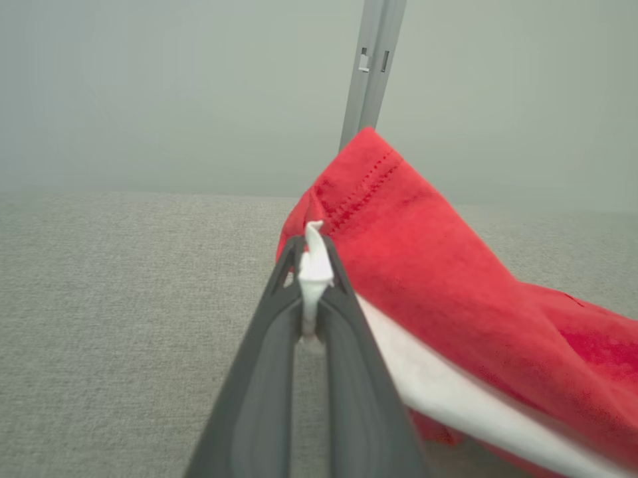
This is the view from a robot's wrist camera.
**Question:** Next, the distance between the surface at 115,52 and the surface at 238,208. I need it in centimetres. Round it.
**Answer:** 36 cm.

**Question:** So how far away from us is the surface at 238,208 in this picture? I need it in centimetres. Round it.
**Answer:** 30 cm.

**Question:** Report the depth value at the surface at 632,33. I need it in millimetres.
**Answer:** 547 mm.

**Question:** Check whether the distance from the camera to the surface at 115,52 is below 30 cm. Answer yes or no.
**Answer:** No.

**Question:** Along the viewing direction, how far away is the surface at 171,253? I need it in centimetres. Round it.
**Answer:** 23 cm.

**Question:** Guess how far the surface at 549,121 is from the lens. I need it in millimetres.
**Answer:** 635 mm.

